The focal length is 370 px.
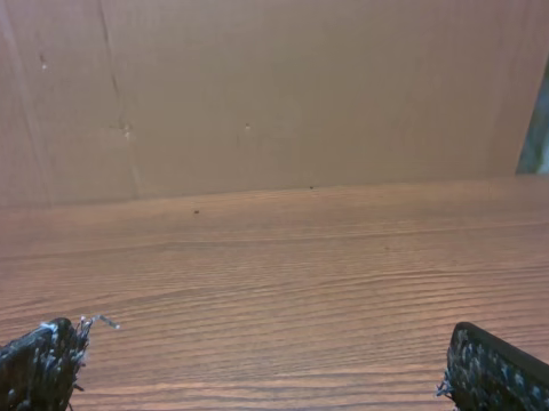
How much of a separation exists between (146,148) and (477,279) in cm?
50.0

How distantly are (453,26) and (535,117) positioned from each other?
21.7 centimetres

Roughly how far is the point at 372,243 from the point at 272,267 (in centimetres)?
13.4

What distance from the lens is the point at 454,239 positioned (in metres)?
0.476

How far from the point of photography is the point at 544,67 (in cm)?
57.9

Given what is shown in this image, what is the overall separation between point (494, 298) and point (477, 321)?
0.044 meters

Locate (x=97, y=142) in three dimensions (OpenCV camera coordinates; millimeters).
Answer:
(-283, -102, 588)

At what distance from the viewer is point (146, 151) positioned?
600 millimetres

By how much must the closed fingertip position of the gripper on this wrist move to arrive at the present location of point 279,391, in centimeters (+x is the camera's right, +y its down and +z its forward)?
(0.5, 11.0, 19.3)

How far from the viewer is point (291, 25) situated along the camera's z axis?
53.4 centimetres

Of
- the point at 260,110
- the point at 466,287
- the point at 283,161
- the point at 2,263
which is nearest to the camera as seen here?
the point at 466,287

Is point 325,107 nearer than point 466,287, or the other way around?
point 466,287

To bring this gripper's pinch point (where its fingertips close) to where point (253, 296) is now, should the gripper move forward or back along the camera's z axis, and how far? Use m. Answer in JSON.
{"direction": "forward", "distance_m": 0.296}

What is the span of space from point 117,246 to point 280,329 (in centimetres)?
26.9

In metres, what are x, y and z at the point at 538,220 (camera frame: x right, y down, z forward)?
(0.363, 0.021, 0.510)

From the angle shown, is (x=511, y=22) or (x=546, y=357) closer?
(x=546, y=357)

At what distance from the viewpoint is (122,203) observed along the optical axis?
0.615 meters

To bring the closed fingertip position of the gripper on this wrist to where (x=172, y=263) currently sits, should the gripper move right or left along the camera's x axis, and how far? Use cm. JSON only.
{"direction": "left", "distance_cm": 12.4}

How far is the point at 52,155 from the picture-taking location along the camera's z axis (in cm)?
59.2

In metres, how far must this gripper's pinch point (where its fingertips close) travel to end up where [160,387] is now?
0.245

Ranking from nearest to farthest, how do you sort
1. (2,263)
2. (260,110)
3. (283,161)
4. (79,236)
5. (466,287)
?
(466,287), (2,263), (79,236), (260,110), (283,161)

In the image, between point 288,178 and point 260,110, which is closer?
point 260,110

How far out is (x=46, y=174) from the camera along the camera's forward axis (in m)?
0.604

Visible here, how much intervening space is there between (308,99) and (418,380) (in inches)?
16.68

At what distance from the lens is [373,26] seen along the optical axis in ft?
1.772

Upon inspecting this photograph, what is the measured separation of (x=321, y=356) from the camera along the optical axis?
1.038 ft

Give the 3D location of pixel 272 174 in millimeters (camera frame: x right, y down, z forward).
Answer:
(-3, -53, 629)
